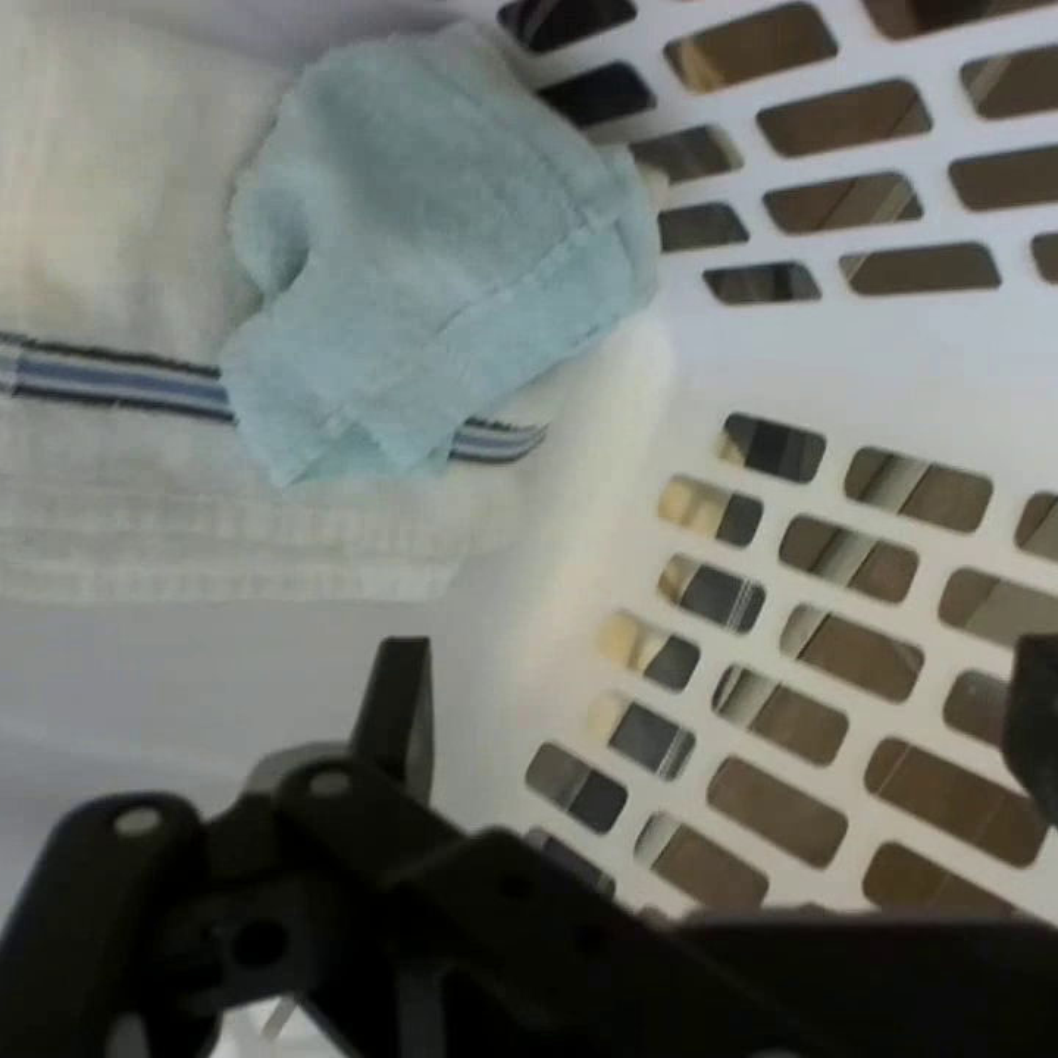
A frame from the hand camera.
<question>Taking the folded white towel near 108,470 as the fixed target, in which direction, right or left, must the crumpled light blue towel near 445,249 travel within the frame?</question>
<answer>left</answer>
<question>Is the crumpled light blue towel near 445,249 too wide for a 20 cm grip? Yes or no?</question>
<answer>no</answer>
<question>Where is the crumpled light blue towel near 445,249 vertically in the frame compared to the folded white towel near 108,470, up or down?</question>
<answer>up</answer>
